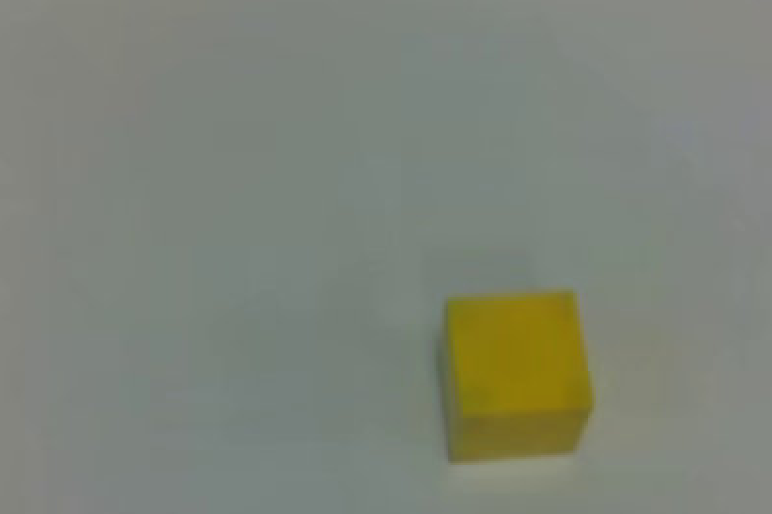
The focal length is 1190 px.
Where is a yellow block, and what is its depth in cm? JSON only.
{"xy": [514, 358], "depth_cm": 33.4}
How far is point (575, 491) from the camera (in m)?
0.36
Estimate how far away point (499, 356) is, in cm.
33.4
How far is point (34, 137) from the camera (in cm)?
42.0
